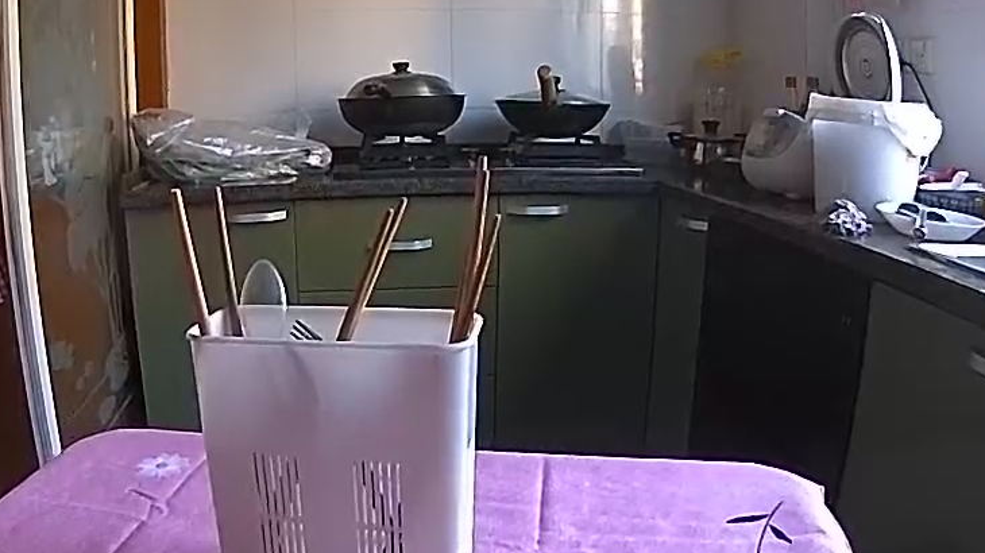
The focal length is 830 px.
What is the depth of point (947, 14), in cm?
139.5
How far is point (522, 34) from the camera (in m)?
2.271
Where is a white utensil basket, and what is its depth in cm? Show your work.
Position in the image: (342, 449)
Opposite edges: (207, 456), (474, 465)
Size in pixels = √((474 - 207)² + (465 - 456)²) = 267 px
Real size ≈ 13.9 cm
Depth = focal length × real size / size in pixels = 830 × 13.9 / 267 = 43.2 cm
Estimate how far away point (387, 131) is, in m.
2.034
